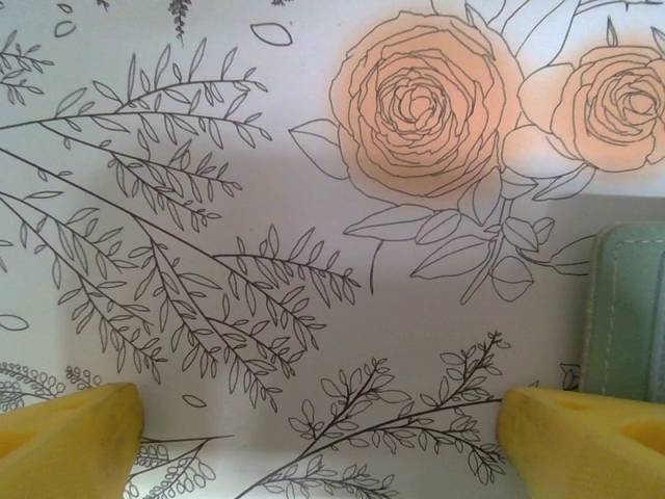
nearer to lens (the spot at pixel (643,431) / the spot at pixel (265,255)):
The spot at pixel (643,431)
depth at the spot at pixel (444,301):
0.089m
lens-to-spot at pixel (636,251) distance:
0.080m
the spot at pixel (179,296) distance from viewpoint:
0.093m
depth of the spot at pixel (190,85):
0.088m
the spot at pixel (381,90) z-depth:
0.086m
